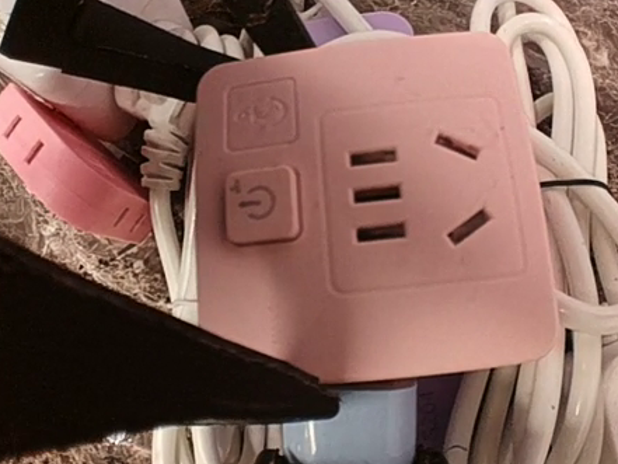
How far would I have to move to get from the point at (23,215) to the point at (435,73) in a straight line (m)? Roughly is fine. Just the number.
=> 0.20
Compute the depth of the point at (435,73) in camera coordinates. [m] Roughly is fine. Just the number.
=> 0.08
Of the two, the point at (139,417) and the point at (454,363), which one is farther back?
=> point at (454,363)
